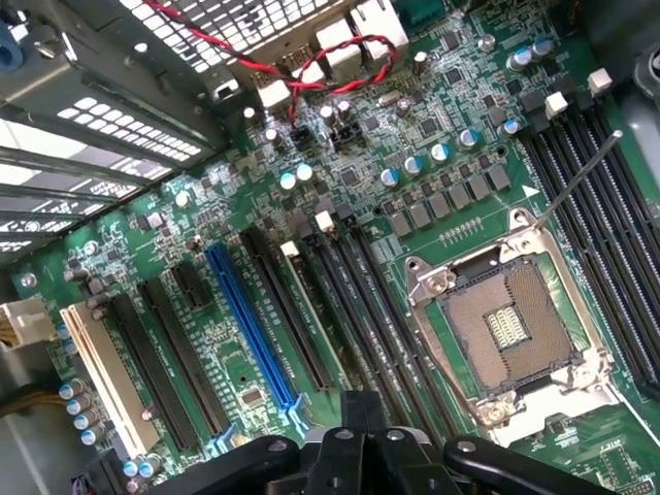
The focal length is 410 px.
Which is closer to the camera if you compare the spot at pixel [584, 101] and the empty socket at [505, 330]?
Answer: spot at pixel [584, 101]
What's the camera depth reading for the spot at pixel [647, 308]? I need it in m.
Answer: 0.195
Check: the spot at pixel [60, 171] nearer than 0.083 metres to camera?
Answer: No.
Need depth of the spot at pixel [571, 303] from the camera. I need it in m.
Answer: 0.198
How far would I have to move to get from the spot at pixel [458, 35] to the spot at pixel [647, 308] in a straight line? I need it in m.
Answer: 0.162
